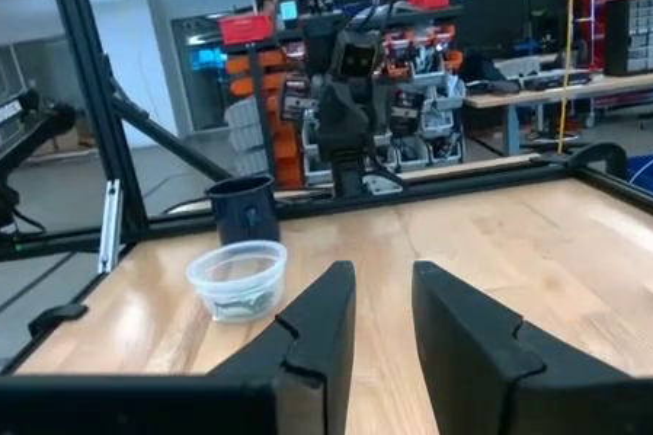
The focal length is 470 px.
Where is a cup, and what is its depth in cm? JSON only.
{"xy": [240, 195], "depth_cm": 63.1}
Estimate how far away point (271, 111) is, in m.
2.784
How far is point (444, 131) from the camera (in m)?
2.415
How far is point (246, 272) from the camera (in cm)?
54.8
